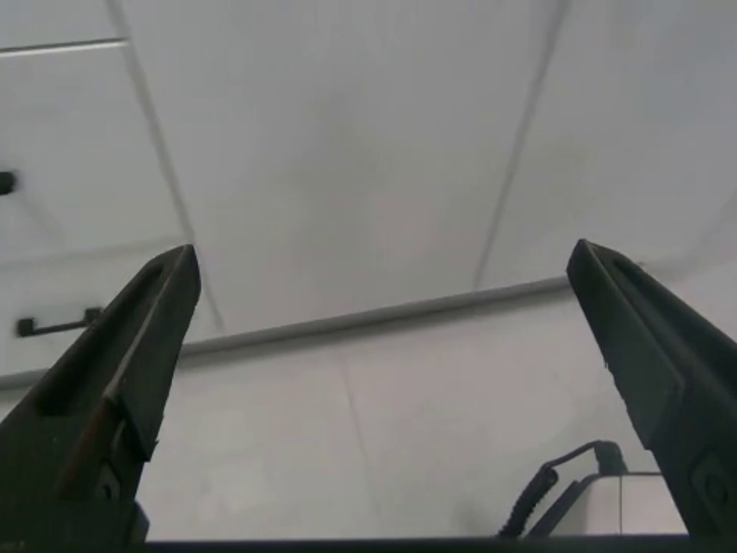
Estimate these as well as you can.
The point at (161, 182) sits 0.51m from the camera.
The point at (247, 447) sits 0.74m from the camera.
The point at (370, 39) sits 0.44m from the camera.
The point at (200, 358) sits 0.82m from the camera.
The point at (315, 249) sits 0.63m from the camera.
The point at (117, 238) sits 0.55m from the camera.
